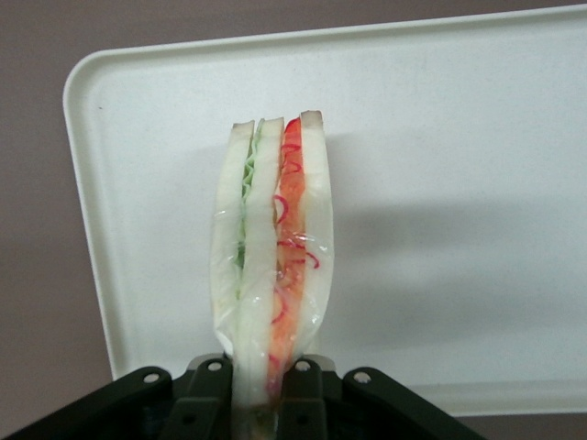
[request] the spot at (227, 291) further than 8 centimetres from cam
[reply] Yes
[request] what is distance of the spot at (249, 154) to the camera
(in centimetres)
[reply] About 16.3 centimetres
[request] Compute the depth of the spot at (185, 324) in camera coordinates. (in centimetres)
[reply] About 26.3 centimetres
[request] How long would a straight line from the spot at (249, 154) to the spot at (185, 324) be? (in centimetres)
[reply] About 15.8 centimetres
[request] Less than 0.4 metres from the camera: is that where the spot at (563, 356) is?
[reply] Yes
